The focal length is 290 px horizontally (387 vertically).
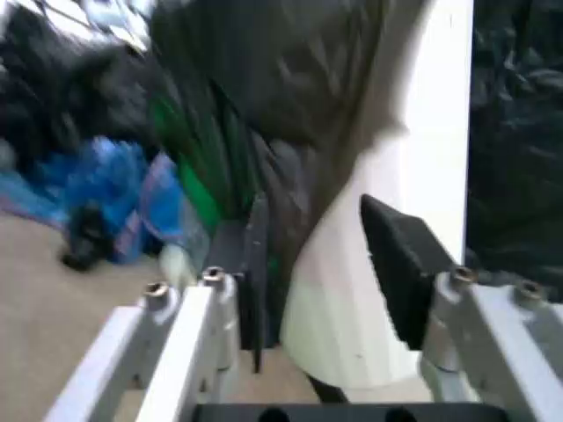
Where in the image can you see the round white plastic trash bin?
(352, 291)

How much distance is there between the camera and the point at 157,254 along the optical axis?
29.54 inches
